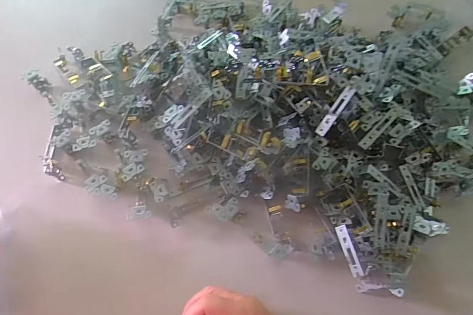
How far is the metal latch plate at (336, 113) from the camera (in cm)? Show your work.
Endpoints: (352, 87), (317, 135)
Real size ≈ 7.7 cm
Apparent size = √((352 − 317)² + (135 − 87)²) = 59 px
Focal length ≈ 320 px
Distance from the camera = focal length × real size / apparent size = 320 × 7.7 / 59 = 41.8 cm
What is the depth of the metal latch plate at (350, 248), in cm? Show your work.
Endpoints: (339, 225), (359, 277)
Real size ≈ 7.2 cm
Apparent size = √((359 − 339)² + (277 − 225)²) = 56 px
Distance from the camera = focal length × real size / apparent size = 320 × 7.2 / 56 = 41.1 cm
